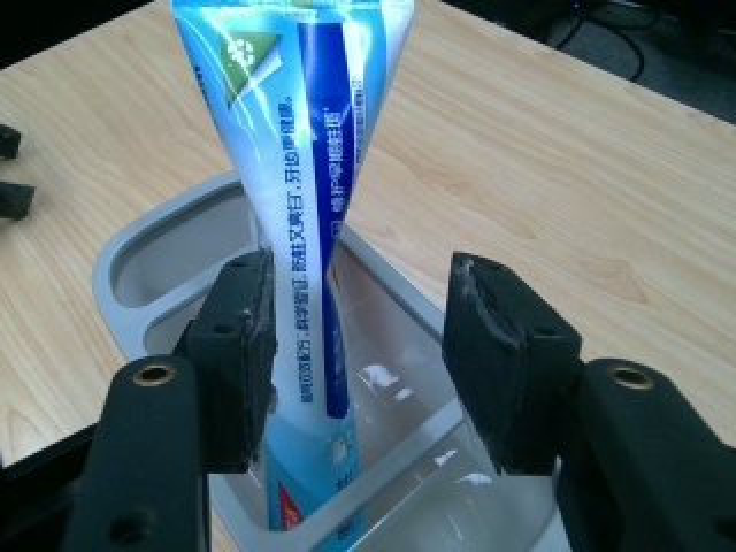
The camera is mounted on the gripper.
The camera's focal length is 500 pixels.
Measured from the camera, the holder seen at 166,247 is 16.9cm away.
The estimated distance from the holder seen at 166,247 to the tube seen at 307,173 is 7.9cm.
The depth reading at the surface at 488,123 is 36.5cm.
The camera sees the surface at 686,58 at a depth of 147.7cm.
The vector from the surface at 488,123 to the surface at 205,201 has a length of 25.4cm.
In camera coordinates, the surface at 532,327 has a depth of 7.7cm.
